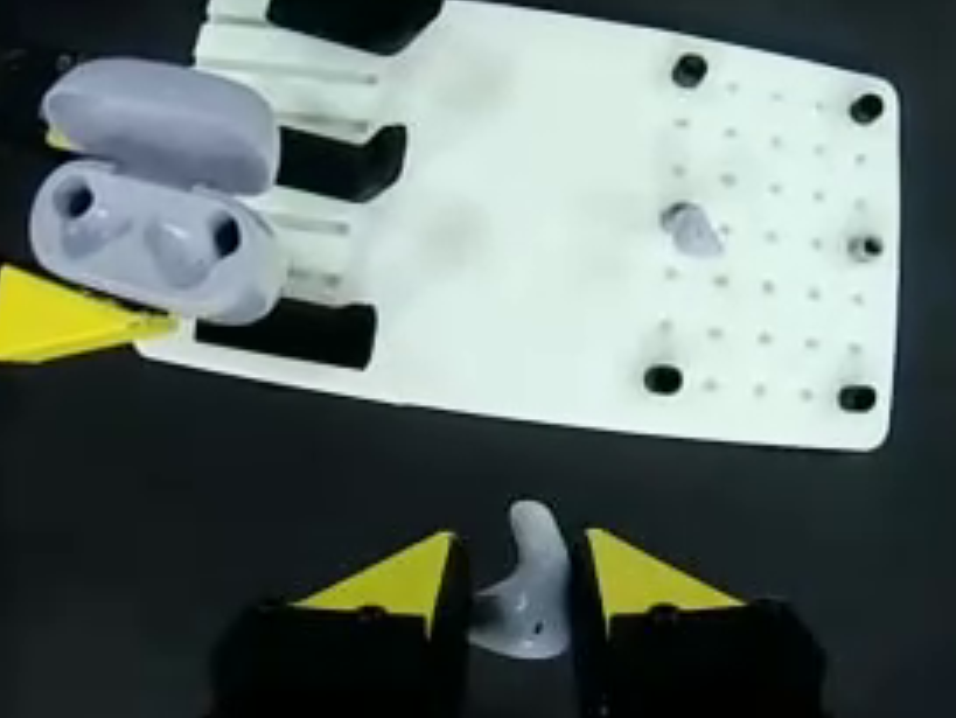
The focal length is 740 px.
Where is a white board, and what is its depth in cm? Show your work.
Position in the image: (523, 271)
Opposite edges: (510, 417), (568, 14)
Apparent size = sqrt((568 - 510)^2 + (417 - 14)^2) = 407 px
True size ≈ 15.8 cm
Depth = focal length * true size / apparent size = 740 * 15.8 / 407 = 28.7 cm
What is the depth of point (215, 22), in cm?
27.1
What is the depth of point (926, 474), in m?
0.275
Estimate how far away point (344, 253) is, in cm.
26.2
